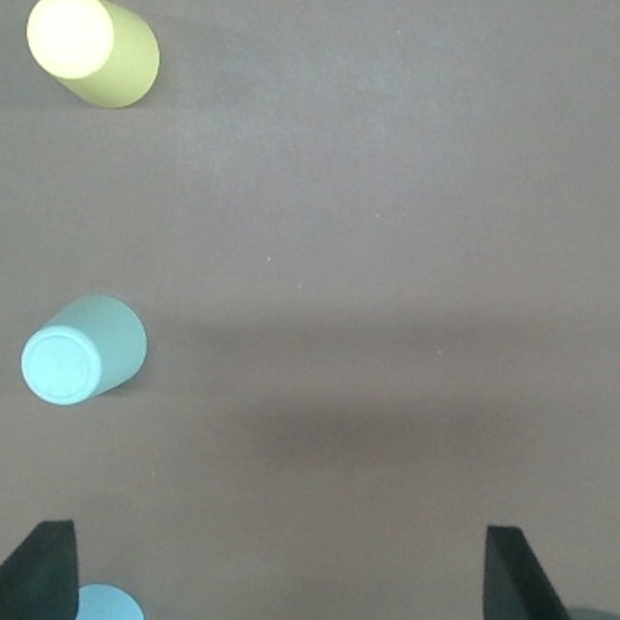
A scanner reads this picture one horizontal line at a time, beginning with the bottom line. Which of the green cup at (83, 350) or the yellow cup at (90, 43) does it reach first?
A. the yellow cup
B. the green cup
B.
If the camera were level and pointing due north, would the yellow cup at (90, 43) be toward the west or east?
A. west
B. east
A.
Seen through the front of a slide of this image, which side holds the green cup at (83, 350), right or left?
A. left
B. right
A.
